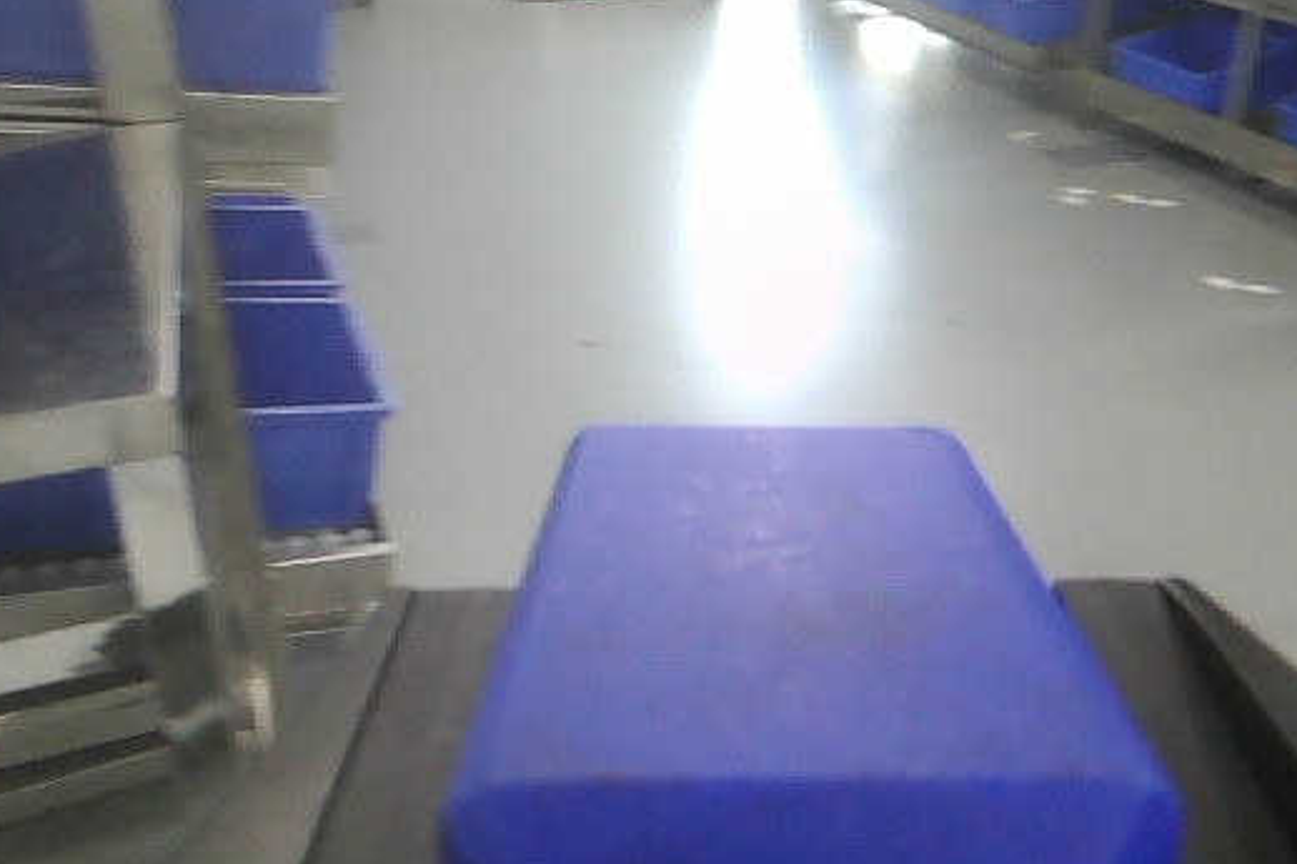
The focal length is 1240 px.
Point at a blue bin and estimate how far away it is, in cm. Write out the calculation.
Position in the image: (799, 722)
Edge pixels: (481, 699), (1120, 699)
Span in the image = 1120 − 481 = 639 px
Real span ≈ 4.1 cm
Distance = focal length × real span / span in the image = 1240 × 4.1 / 639 = 8.0 cm
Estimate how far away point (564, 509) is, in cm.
10.2
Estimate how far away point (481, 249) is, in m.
2.84
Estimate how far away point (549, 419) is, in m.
2.16
